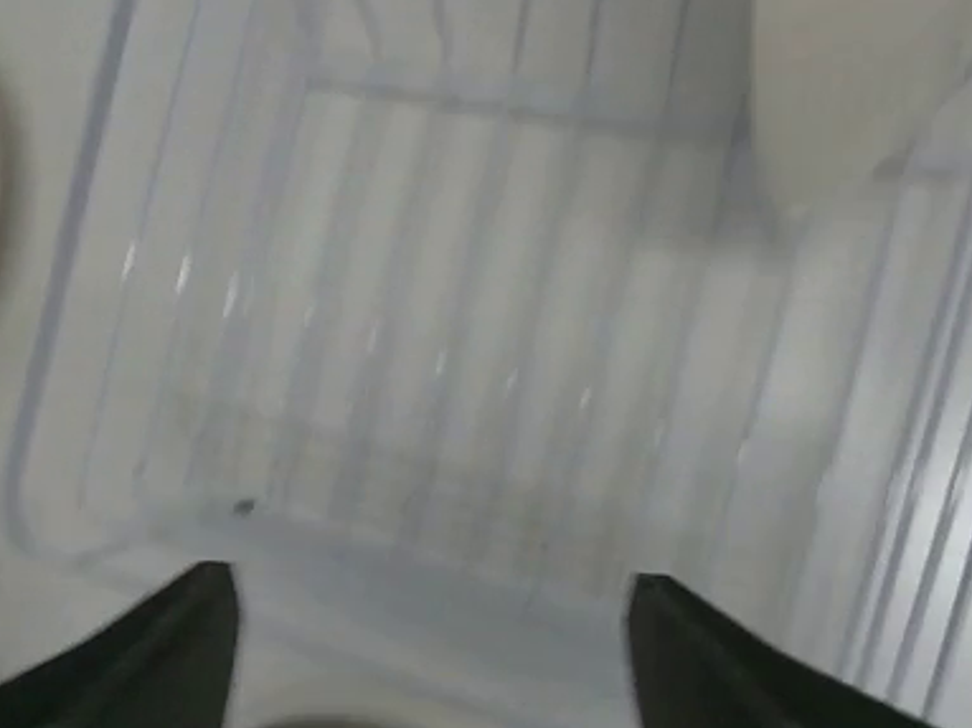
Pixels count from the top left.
What's the remaining forward stroke to the dish rack near (435, 318)?
Approximately 237 mm.
Compute the lateral displacement of the dish rack near (435, 318) from the center of the fingertips.
Roughly 1 mm right for the dish rack near (435, 318).
